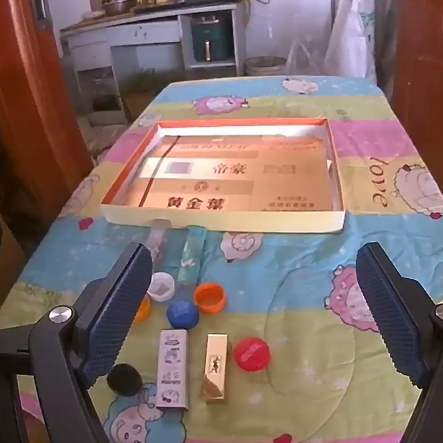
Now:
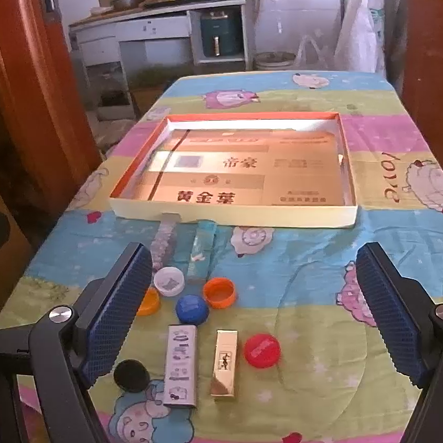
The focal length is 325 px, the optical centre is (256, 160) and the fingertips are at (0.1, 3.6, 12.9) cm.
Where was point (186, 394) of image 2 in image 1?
[178, 397]
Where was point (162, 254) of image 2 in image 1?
[154, 259]
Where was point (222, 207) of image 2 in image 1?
[212, 213]
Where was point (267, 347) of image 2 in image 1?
[256, 350]
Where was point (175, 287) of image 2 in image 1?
[166, 292]
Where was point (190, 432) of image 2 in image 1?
[183, 435]
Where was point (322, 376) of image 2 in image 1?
[310, 379]
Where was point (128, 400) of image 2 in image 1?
[121, 403]
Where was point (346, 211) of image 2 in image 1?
[334, 216]
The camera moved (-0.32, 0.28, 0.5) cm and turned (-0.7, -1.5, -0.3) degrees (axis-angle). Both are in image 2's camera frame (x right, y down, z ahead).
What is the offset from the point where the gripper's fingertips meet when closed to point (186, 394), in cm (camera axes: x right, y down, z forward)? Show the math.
In image 1: (178, 397)
Lens distortion: too large to triangulate
Estimated depth: about 19.9 cm
Right of the camera: about -5.5 cm
Down from the camera: about 18.1 cm
Offset = (right, down, depth) - fingertips = (-5.5, 18.1, 19.9) - (0.1, 3.6, 12.9) = (-5.6, 14.5, 7.0) cm
Between the fingers? no
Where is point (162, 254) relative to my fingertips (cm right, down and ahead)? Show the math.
In image 1: (154, 259)
Lens distortion: too large to triangulate
Estimated depth: about 31.7 cm
Right of the camera: about -9.8 cm
Down from the camera: about 9.7 cm
Offset = (right, down, depth) - fingertips = (-9.8, 9.7, 31.7) - (0.1, 3.6, 12.9) = (-9.9, 6.1, 18.8) cm
Between the fingers? no
